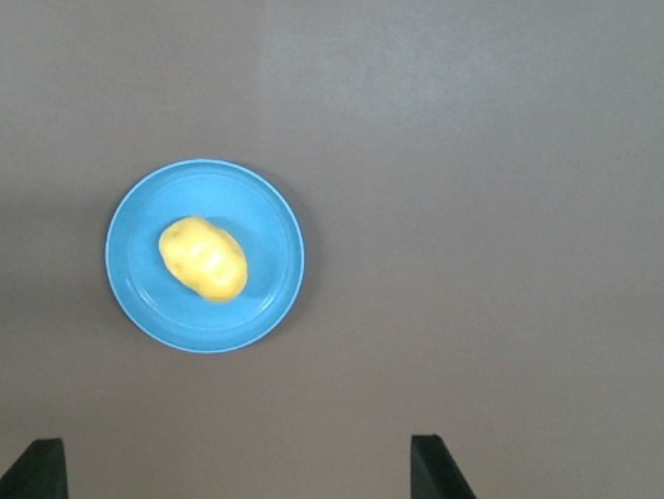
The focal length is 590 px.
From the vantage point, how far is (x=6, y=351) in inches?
23.39

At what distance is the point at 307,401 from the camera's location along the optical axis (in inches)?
24.90

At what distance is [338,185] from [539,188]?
0.661 ft

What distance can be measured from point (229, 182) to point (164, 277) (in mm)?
118

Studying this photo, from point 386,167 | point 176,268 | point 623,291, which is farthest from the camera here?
point 623,291

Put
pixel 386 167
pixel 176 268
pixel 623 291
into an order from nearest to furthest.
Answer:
pixel 176 268
pixel 386 167
pixel 623 291

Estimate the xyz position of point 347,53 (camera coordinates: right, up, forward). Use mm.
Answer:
(14, 189, 561)

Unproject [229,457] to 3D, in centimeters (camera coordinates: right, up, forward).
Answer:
(-11.4, -22.8, 63.9)

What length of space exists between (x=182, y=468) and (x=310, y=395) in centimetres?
16.5

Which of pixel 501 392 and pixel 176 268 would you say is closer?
pixel 176 268

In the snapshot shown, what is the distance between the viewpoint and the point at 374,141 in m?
0.581

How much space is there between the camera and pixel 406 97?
57.4 cm

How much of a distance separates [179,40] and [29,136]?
0.177 metres

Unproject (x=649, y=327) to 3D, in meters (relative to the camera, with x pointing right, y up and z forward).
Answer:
(0.331, -0.081, 0.645)

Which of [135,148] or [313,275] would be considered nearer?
[135,148]

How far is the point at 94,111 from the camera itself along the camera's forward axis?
0.551 m

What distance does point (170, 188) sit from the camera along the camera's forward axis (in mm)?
563

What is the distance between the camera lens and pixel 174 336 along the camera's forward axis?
1.935 feet

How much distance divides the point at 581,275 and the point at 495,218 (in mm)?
111

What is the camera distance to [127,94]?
550 millimetres

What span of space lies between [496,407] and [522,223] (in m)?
0.202

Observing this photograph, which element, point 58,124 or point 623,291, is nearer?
point 58,124

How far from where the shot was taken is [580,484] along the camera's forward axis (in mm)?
679
